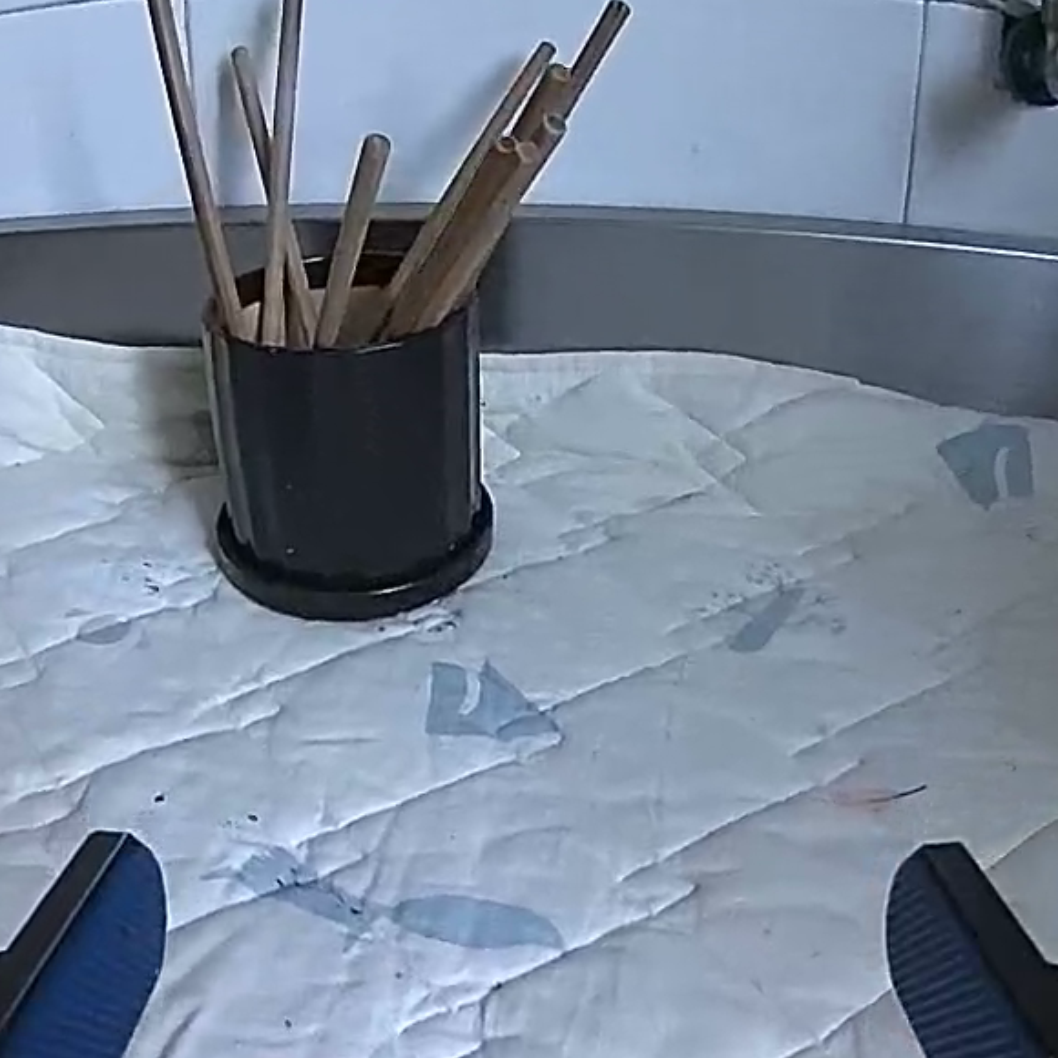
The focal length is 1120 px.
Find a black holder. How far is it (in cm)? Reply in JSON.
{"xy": [354, 511], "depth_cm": 40.8}
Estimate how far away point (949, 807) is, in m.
0.34
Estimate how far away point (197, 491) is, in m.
0.50
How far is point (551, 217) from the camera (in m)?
0.48
